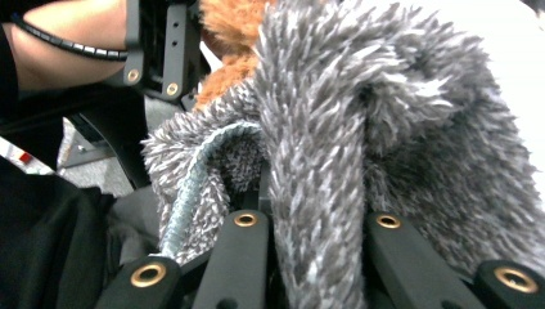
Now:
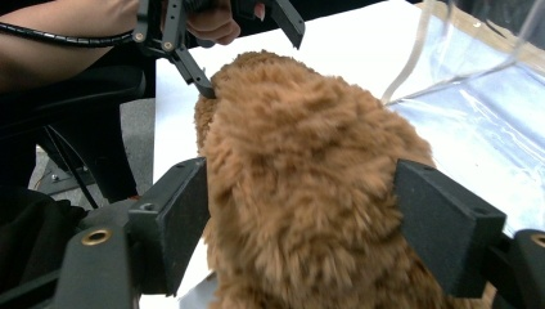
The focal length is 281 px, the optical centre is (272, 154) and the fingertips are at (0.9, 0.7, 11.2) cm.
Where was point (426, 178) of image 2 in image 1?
[465, 267]
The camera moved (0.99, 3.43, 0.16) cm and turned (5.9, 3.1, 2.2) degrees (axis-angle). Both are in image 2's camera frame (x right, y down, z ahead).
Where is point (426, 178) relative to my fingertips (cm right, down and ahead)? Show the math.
In image 1: (465, 267)
Lens distortion: small
Corrected for the turn = (465, 267) rotated by (-5.9, -3.1, -2.2) degrees = (456, 290)
Parallax in y = 290 - 178 = 112 px
Pixels from centre = 290 - 154 = 136 px
Depth = (focal length × move down - pixels from centre × move ahead) / parallax = (281 × 3.43 - 136 × 0.16) / 112 = (963.83 - 21.76) / 112 = 942.07 / 112 = 8.4 cm
Right of the camera = (x - centre x) × depth / focal length = (426 - 272) × 8.4 / 281 = 4.6 cm
Down from the camera = (y - centre y) × depth / focal length = (178 - 154) × 8.4 / 281 = 0.7 cm
Offset = (right, down, depth) - fingertips = (4.6, 0.7, 8.4) - (0.9, 0.7, 11.2) = (3.7, 0.0, -2.8) cm
Would the fingertips close on that exact spot? maybe
